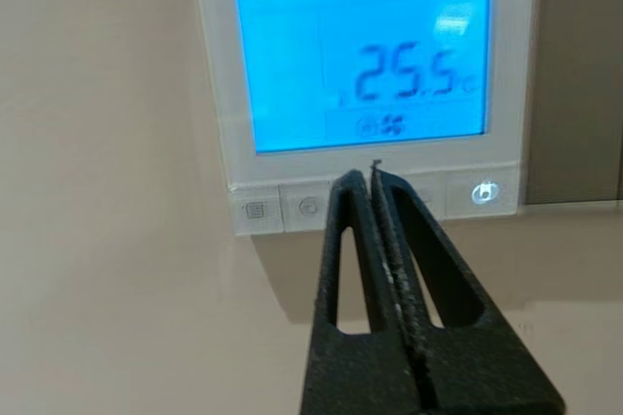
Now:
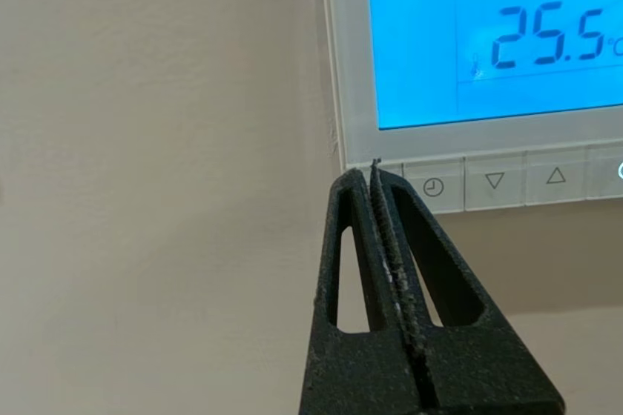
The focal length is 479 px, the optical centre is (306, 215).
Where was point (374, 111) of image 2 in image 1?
[251, 136]
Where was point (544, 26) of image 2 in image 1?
[401, 63]
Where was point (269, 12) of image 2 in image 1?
[159, 39]
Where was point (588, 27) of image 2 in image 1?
[440, 66]
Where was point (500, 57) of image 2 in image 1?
[364, 90]
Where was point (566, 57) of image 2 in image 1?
[422, 92]
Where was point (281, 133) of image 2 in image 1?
[176, 151]
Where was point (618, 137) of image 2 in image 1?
[472, 164]
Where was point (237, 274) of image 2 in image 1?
[143, 279]
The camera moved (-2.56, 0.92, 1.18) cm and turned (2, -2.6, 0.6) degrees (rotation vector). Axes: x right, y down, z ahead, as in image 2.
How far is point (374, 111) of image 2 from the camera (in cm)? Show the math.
Match in image 1: (251, 136)
Lens distortion: small
With the camera's turn undone = (251, 136) rotated by (-2, 2.6, -0.6) degrees = (272, 154)
Shift in x = 272 - 374 = -102 px
Pixels from centre = 272 - 306 = -34 px
Depth = (focal length * move right - pixels from centre * move ahead) / shift = (479 * (-2.56) - (-34) * 1.18) / (-102) = (-1226.24 - (-40.12)) / (-102) = -1186.12 / (-102) = 11.6 cm
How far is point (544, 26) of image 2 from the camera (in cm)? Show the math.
Match in image 1: (401, 63)
Lens distortion: small
With the camera's turn undone = (401, 63) rotated by (-2, 2.6, -0.6) degrees = (421, 79)
Shift in x = 421 - 544 = -123 px
Pixels from centre = 421 - 306 = 115 px
Depth = (focal length * move right - pixels from centre * move ahead) / shift = (479 * (-2.56) - 115 * 1.18) / (-123) = (-1226.24 - 135.7) / (-123) = -1361.94 / (-123) = 11.1 cm
